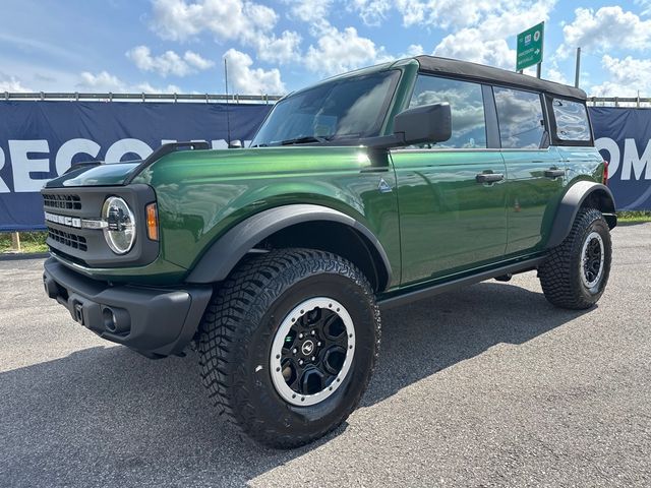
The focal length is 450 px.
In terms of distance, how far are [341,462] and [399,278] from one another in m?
1.09

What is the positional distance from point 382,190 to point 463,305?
7.60ft

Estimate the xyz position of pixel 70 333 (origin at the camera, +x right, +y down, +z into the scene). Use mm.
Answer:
(-2182, 771, 3863)

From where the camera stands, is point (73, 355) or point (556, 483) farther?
point (73, 355)

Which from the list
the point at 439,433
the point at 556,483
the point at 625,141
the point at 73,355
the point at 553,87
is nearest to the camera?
the point at 556,483

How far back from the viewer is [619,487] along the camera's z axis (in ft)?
5.91

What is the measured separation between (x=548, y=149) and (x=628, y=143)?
8707 millimetres

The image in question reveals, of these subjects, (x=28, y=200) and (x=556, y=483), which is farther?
(x=28, y=200)

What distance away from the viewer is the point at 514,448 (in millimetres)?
2072

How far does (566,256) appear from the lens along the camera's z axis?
3818 millimetres

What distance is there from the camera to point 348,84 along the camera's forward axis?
2.97m

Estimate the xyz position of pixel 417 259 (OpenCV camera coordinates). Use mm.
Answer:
(559, 96, 2742)

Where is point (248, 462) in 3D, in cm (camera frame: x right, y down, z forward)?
(-35, 99, 205)

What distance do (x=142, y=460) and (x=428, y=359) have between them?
1.90 meters

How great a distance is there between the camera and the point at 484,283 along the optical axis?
527cm

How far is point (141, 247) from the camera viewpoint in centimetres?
186

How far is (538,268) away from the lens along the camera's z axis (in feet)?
13.0

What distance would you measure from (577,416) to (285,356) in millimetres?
1544

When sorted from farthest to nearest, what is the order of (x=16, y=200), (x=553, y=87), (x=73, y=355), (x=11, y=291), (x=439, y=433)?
(x=16, y=200) > (x=11, y=291) > (x=553, y=87) > (x=73, y=355) > (x=439, y=433)

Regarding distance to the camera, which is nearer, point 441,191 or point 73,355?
point 441,191

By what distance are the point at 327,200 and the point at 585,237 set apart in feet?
9.14

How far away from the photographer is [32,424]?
7.93 ft

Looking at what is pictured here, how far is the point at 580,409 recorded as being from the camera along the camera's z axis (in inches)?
94.3
